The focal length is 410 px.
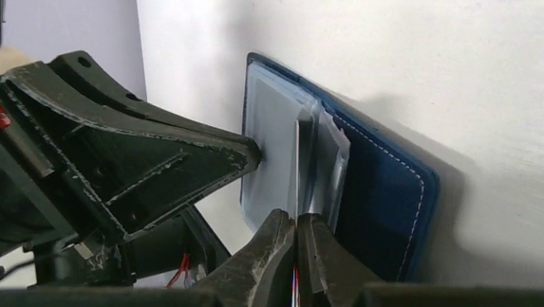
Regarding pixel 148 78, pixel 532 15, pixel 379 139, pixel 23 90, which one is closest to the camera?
pixel 532 15

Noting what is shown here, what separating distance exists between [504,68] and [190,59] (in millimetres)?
328

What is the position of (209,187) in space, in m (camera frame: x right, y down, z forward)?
(-0.033, 0.018, 0.219)

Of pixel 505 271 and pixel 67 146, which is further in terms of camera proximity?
pixel 67 146

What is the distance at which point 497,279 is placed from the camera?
0.355 feet

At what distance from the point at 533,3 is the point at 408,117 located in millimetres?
50

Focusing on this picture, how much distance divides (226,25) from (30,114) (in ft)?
0.450

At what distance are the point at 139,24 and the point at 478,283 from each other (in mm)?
640

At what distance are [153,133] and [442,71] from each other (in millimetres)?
143

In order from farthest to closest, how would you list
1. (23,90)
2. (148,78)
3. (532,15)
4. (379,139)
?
1. (148,78)
2. (23,90)
3. (379,139)
4. (532,15)

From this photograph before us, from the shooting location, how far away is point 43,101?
0.667 feet

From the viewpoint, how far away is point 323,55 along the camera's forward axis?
7.06 inches

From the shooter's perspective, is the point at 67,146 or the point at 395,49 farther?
the point at 67,146

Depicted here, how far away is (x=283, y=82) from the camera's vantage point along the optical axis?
7.97 inches

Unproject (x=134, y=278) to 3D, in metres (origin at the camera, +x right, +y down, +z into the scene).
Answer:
(-0.147, 0.134, 0.445)

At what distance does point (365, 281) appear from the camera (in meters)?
0.081

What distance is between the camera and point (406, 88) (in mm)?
134

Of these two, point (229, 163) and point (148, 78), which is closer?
point (229, 163)

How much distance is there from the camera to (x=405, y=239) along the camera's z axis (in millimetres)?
133

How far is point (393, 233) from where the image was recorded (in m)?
0.138

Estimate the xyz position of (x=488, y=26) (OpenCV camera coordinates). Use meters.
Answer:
(0.056, -0.033, 0.103)

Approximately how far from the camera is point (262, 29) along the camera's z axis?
0.767ft

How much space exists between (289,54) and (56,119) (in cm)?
12.1
